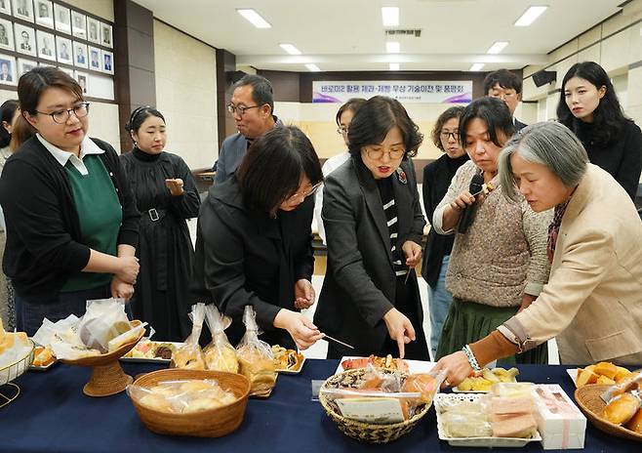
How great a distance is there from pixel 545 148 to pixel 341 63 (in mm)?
10645

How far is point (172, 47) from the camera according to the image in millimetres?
8086

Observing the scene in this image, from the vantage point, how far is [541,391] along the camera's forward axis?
126 cm

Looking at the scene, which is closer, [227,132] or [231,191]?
[231,191]

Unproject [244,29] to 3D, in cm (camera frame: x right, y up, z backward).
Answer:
(-121, 310, -839)

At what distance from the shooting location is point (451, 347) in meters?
2.03

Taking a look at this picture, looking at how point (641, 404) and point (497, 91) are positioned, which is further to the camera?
point (497, 91)

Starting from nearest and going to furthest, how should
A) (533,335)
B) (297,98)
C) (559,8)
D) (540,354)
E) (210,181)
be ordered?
(533,335) < (540,354) < (559,8) < (210,181) < (297,98)

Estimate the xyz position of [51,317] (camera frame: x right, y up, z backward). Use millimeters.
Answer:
(-916, -310, -1811)

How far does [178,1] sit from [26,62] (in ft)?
8.13

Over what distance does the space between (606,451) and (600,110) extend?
2.01 meters

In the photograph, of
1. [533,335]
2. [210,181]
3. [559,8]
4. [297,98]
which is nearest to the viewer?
[533,335]

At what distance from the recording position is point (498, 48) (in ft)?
32.7

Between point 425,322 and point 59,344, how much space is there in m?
3.12

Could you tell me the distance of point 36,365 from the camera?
58.8 inches

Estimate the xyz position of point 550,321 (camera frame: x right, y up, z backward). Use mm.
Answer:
(585, -242, -1356)

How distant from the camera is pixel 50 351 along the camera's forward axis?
154 centimetres

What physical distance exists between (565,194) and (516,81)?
1.95m

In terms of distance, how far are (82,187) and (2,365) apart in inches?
30.1

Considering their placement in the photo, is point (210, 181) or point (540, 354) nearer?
point (540, 354)

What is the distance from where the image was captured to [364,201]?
179 cm

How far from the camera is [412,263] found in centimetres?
189

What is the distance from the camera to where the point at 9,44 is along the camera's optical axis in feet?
14.7
